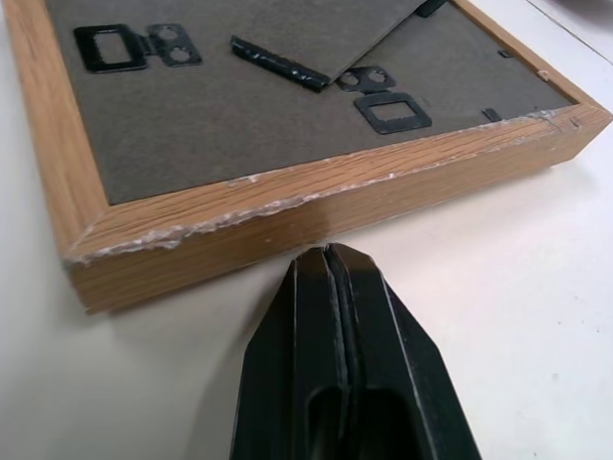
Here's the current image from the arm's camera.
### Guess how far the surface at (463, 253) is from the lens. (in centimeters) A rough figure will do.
approx. 12 centimeters

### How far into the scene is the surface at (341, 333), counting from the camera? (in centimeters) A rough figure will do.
approx. 6 centimeters

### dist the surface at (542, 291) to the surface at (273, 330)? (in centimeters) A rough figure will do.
approx. 9 centimeters

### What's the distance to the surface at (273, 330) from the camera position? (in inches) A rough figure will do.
approx. 3 inches

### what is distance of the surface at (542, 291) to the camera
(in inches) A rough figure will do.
approx. 5 inches

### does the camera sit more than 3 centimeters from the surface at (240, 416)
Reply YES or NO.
YES

